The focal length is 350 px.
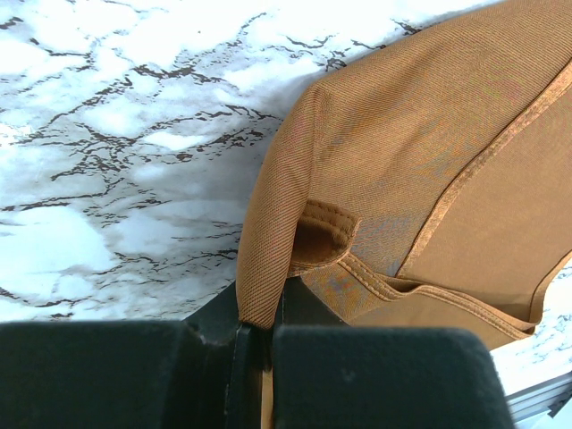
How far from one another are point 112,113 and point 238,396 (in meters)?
0.086

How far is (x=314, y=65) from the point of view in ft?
0.382

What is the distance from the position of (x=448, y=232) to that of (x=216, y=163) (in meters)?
0.134

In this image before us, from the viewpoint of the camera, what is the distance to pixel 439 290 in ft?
0.702

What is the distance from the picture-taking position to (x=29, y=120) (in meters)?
0.094

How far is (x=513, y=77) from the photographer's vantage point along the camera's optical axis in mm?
145

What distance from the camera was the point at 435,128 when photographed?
0.147 metres

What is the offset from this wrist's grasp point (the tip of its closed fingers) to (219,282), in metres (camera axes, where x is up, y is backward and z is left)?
(-0.009, -0.002, 0.023)

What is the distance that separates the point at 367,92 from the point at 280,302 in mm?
81

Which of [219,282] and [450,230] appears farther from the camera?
[450,230]

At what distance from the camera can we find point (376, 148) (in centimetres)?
14.1

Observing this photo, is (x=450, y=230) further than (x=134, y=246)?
Yes

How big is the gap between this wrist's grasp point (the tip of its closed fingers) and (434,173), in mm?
85

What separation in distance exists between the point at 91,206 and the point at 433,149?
13.7 cm

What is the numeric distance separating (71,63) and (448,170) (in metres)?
0.153

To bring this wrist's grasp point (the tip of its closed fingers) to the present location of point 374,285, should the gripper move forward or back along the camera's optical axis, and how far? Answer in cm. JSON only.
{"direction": "forward", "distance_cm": 3.4}

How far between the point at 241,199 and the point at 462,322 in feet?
0.646

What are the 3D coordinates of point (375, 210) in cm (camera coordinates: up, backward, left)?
(0.4, -16.0, -4.0)

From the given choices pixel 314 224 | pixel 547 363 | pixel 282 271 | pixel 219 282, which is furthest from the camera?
pixel 547 363

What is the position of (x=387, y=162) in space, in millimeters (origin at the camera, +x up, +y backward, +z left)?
(24, -147, -42)

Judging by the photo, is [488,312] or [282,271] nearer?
[282,271]

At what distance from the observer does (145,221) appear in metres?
0.123

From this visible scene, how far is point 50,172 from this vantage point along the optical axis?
0.339ft

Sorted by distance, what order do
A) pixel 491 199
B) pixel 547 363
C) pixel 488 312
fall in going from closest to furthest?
pixel 491 199 < pixel 488 312 < pixel 547 363

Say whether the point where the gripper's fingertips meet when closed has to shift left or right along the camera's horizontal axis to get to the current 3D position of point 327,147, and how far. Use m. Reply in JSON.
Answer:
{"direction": "right", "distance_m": 0.021}

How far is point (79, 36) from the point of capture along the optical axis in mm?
89

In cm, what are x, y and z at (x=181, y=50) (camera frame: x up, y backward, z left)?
(4.8, -9.9, 3.1)
